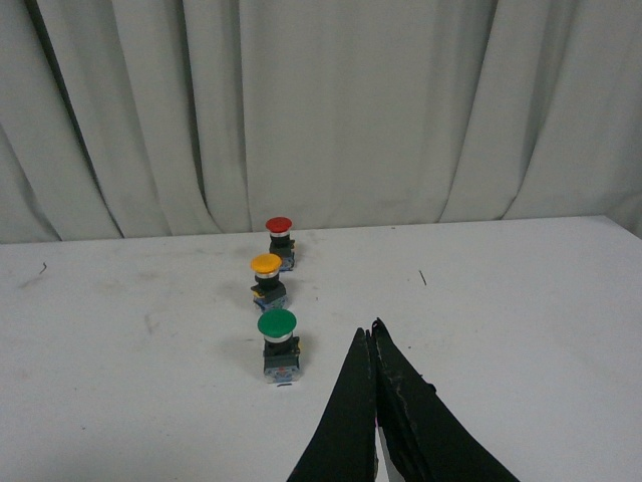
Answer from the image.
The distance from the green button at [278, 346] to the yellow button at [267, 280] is 112 mm.
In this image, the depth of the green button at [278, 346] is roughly 394 mm.
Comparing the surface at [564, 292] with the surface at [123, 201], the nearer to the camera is the surface at [564, 292].
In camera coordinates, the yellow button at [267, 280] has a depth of 487 mm.
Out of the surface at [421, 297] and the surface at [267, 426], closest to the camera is the surface at [267, 426].
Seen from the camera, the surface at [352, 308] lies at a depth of 526 mm.
